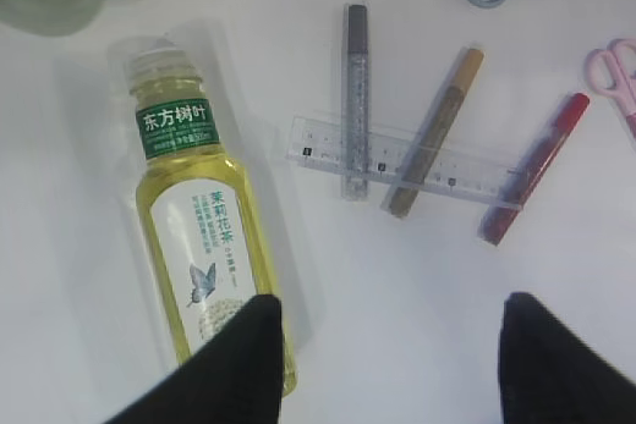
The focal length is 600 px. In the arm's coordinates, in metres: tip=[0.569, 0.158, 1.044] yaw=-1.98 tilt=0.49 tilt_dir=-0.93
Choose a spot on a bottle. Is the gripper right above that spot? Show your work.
Bottle: pixel (199, 235)
Where the gripper would land: (277, 244)
Offset right in the picture ≈ -0.047 m
Offset up in the picture ≈ 0.009 m
Picture right, in the arm's axes = (cos(yaw), sin(yaw)) = (cos(-1.98), sin(-1.98)) = (-0.398, -0.917)
Picture up, in the arm's axes = (-sin(yaw), cos(yaw)) = (0.917, -0.398)
Move = offset right × picture right + offset up × picture up = -0.047 × (-0.398, -0.917) + 0.009 × (0.917, -0.398) = (0.027, 0.040) m
Target = tip + move = (0.569, 0.158) + (0.027, 0.040) = (0.596, 0.198) m
Length of the move = √(0.027² + 0.040²) = 0.048 m
Lined up (within 0.02 m)? 0.048 ≥ 0.02, so no
